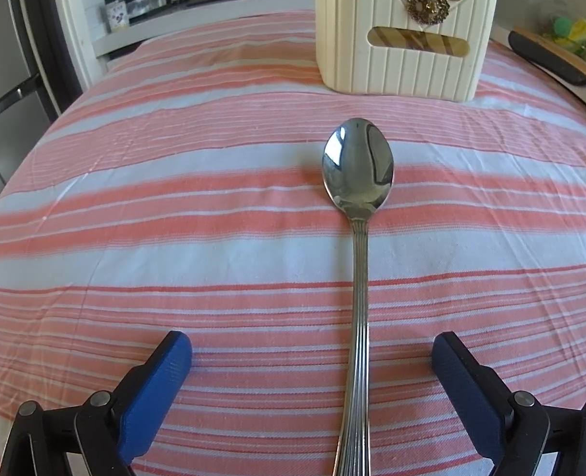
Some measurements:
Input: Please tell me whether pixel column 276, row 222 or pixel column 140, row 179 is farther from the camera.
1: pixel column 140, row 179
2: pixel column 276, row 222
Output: 1
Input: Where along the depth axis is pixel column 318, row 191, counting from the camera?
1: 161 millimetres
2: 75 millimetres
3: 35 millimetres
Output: 1
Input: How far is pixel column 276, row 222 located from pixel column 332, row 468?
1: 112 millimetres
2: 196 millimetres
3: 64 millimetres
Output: 1
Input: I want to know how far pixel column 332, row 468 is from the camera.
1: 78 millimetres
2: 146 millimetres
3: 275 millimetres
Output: 1
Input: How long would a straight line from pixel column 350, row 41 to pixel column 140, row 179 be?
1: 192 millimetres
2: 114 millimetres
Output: 1
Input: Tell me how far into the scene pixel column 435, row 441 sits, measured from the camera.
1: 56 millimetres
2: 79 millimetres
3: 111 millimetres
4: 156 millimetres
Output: 2
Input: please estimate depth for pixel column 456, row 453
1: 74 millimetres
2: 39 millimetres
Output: 1
